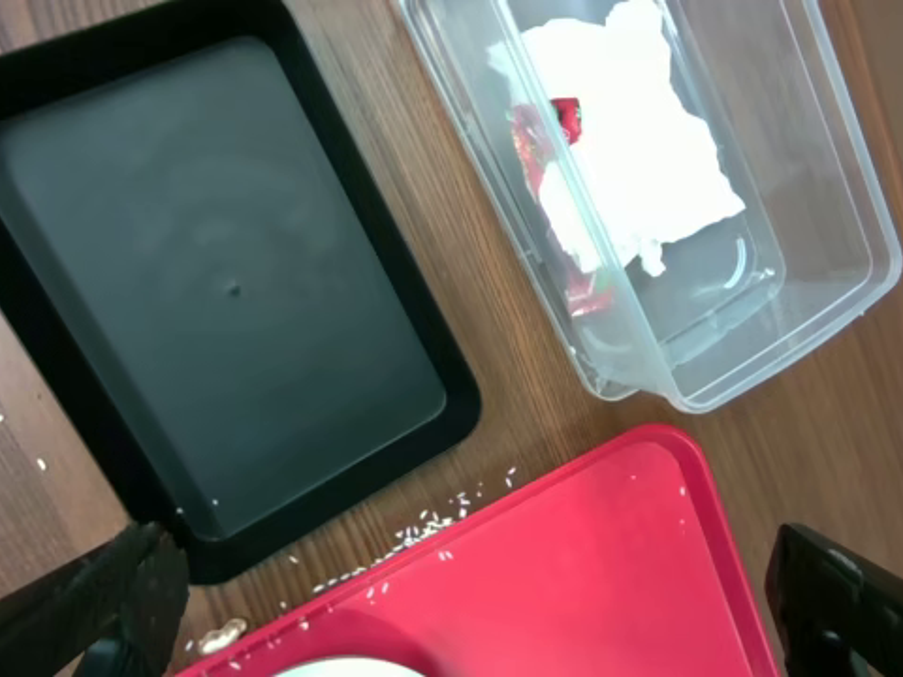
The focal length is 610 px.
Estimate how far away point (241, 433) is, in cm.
34.7
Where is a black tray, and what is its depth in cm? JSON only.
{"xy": [134, 160], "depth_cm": 32.8}
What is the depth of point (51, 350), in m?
0.31
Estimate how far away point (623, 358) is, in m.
0.40
